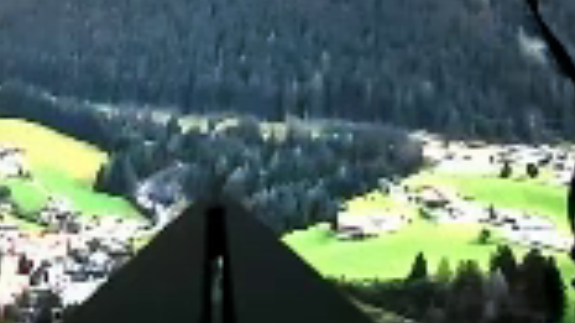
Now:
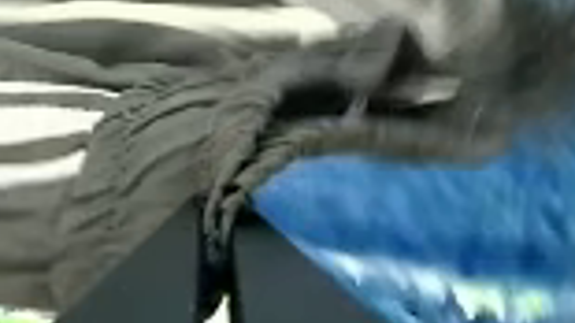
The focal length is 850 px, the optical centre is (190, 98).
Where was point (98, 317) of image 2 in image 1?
on the gripper
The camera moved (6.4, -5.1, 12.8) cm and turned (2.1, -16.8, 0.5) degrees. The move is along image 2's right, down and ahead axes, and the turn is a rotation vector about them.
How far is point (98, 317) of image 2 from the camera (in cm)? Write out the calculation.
Same point in image 1: it moves with the camera, so can't triangulate
Depth by eye ≈ 11.7 cm
